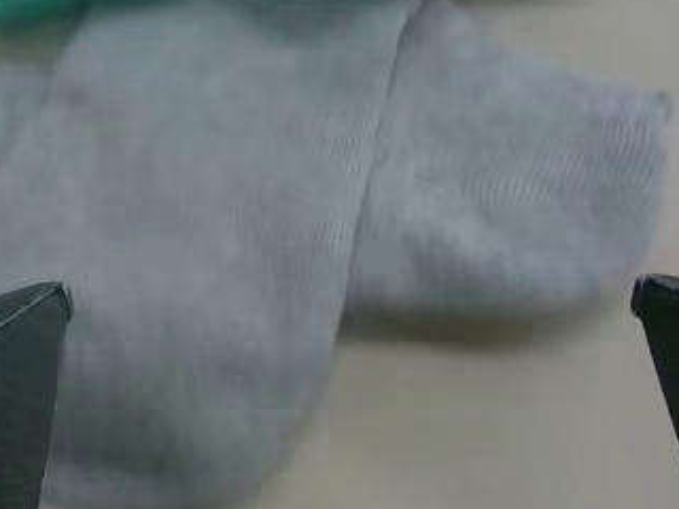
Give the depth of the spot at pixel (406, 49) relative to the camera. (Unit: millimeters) Approx. 191 mm.
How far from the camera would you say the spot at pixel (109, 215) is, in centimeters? Approx. 15.5 cm.
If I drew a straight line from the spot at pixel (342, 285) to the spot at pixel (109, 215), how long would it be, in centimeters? Approx. 4.6 cm.
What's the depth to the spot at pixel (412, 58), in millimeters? Approx. 189 mm.
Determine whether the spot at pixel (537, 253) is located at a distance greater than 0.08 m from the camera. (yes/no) Yes.
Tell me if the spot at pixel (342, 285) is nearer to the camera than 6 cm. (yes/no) No.
